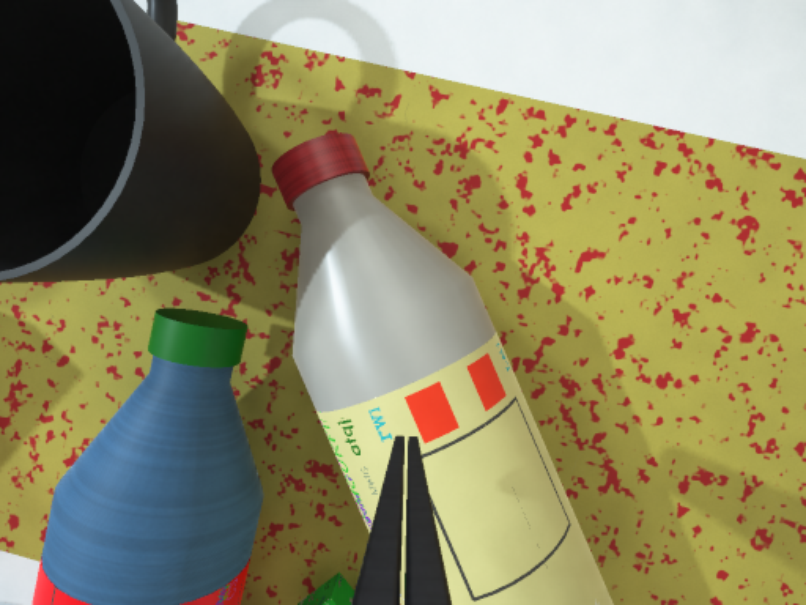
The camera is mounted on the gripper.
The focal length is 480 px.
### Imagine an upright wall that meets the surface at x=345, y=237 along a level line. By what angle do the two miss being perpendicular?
around 27°

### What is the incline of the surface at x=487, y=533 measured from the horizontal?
around 11°

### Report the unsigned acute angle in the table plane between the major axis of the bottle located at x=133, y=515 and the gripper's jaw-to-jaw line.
around 78°

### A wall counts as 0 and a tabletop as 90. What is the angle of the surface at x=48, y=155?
around 6°

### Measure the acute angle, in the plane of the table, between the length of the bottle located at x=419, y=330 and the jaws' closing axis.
around 65°

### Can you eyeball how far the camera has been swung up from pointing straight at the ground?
around 5°

